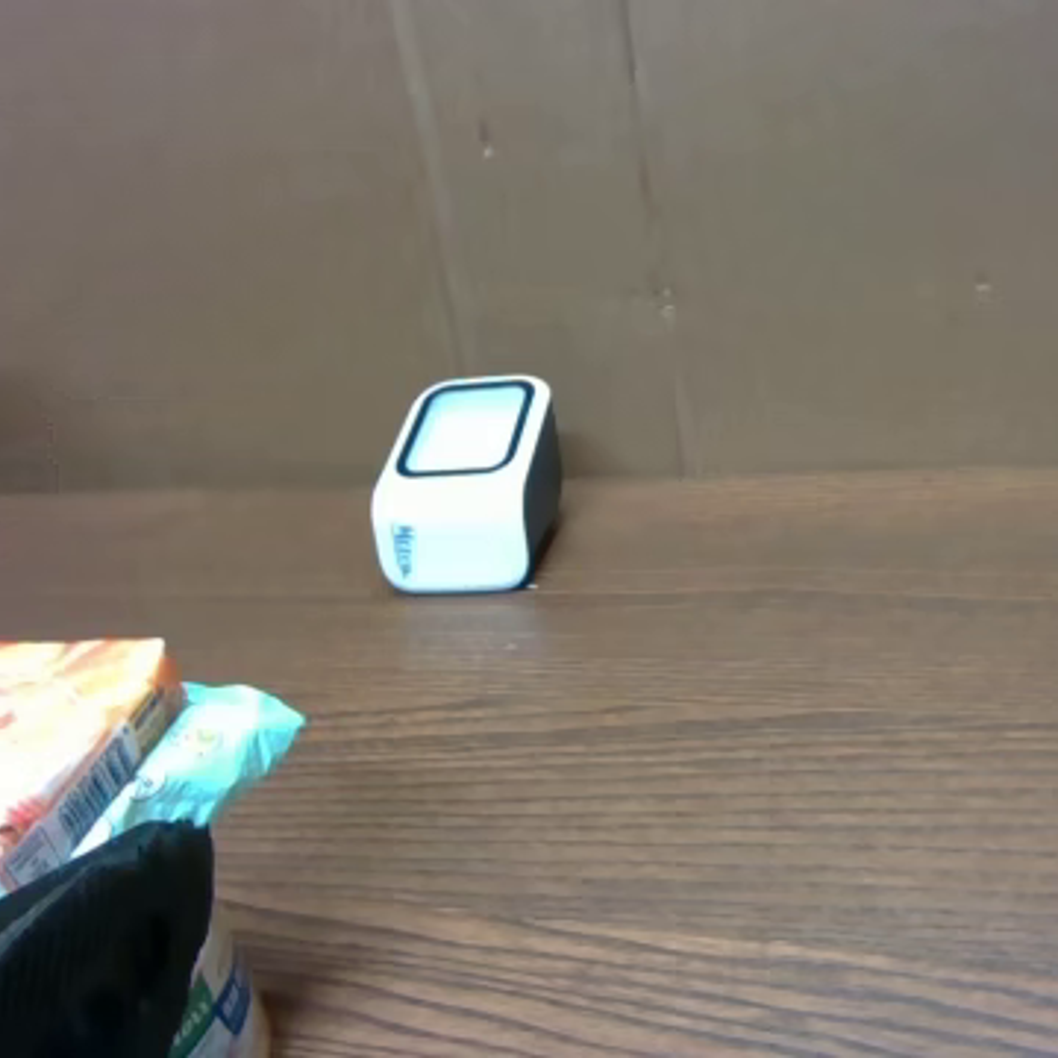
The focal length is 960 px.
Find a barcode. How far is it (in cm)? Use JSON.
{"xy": [83, 803], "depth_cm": 22.4}
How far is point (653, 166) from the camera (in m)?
0.573
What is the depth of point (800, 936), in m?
0.305
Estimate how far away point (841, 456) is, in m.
0.628
